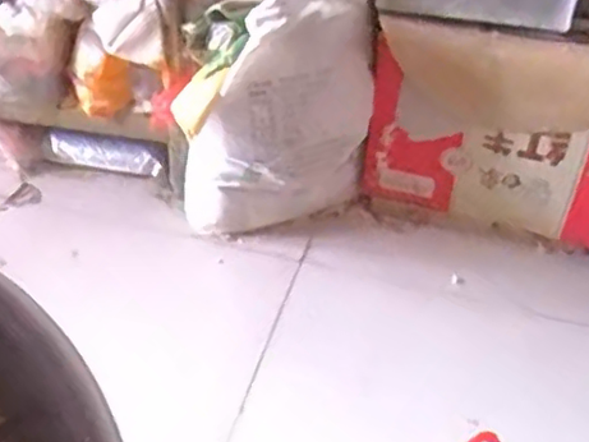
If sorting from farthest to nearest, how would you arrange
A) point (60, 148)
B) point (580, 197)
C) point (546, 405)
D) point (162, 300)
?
point (60, 148)
point (162, 300)
point (580, 197)
point (546, 405)

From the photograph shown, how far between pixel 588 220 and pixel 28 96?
3.498 ft

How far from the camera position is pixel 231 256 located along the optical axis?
141.1 centimetres

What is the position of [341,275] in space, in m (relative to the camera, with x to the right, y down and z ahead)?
(0.084, 0.099, 1.398)

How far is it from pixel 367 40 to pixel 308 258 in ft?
1.348

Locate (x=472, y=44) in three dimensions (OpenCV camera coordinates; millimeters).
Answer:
(292, -294, 1273)

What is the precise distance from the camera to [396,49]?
132.5cm

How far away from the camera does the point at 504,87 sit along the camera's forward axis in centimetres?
127.5

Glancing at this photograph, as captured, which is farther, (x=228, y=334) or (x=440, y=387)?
(x=228, y=334)

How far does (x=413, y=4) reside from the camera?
1310mm

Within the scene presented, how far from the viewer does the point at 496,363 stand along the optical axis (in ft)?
4.046

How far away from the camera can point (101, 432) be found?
33.1cm

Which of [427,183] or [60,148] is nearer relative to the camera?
[427,183]

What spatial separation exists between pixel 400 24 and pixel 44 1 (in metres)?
0.633

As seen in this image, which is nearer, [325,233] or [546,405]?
[546,405]

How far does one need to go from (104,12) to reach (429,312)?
783 mm

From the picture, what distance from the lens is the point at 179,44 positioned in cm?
128.3

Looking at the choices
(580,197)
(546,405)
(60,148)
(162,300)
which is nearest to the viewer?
(546,405)

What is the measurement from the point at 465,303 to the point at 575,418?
251mm

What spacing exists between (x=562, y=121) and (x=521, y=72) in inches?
4.04

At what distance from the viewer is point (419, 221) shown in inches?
58.28

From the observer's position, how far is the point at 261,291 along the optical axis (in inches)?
53.93

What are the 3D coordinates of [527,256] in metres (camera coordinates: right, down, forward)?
(0.413, 0.062, 1.399)
